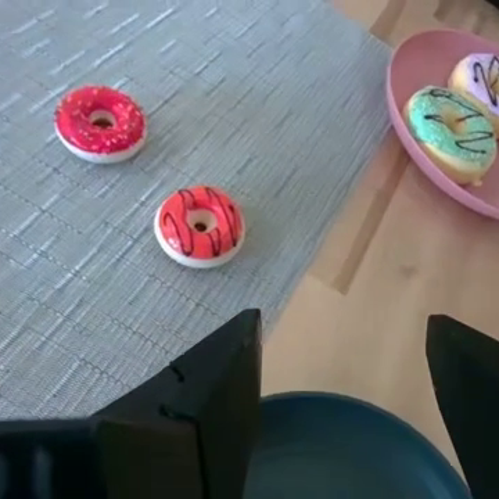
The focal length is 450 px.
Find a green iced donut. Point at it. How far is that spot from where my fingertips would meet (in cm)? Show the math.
Where the fingertips would meet: at (351, 332), depth: about 11.0 cm
Green iced donut: at (448, 132), depth: about 35.1 cm
Ahead = object depth - fingertip depth = 35.1 - 11.0 = 24.1 cm
Right of the fingertips: about 9.8 cm
Down from the fingertips: about -11.5 cm
Distance = sqrt(ahead^2 + right^2 + down^2) = sqrt(24.1^2 + 9.8^2 + (-11.5)^2) = 28.4 cm
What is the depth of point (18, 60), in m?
0.28
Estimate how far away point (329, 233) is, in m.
0.31
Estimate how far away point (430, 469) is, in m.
0.25
